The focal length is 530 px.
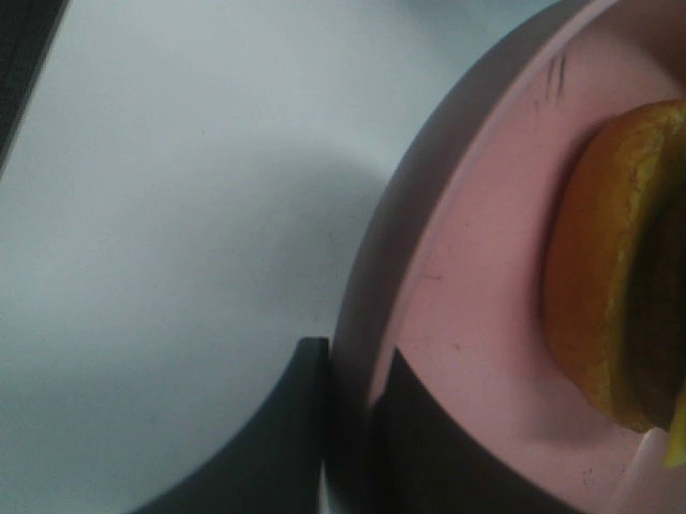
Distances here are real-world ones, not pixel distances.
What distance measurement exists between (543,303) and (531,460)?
4.8 cm

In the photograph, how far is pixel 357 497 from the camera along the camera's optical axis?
9.2 cm

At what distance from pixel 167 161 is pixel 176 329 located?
0.254 ft

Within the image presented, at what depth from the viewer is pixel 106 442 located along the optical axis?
0.234m

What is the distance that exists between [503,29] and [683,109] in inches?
10.75

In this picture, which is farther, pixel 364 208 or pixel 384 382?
pixel 364 208

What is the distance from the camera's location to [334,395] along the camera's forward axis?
9.9cm

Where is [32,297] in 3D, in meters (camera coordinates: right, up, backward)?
(-0.121, -0.024, -0.210)

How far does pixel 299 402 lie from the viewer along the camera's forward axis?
0.087 m

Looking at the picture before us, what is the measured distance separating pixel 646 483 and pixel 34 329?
232 millimetres

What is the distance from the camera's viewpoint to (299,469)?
2.72 inches

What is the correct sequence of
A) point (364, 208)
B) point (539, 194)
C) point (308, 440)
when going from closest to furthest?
point (308, 440)
point (539, 194)
point (364, 208)

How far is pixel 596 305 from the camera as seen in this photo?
0.151 meters

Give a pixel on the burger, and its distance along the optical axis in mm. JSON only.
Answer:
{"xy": [606, 278], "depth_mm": 149}

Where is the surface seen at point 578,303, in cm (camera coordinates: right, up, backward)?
(6.8, -2.0, -15.5)

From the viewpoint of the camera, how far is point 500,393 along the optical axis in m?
0.158

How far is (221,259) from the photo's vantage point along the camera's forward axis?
0.850 feet

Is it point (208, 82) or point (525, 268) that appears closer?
point (525, 268)
